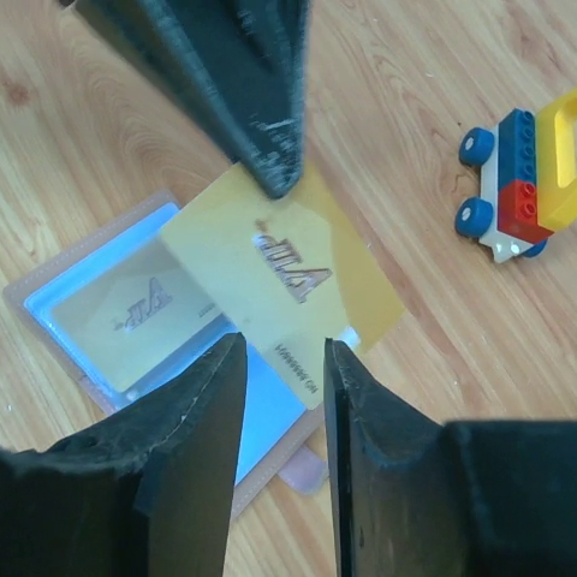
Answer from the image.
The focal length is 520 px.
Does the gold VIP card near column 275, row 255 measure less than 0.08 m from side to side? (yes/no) yes
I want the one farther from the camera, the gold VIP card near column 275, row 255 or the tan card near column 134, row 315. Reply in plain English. Between the gold VIP card near column 275, row 255 and the tan card near column 134, row 315, the greater distance from the camera belongs to the tan card.
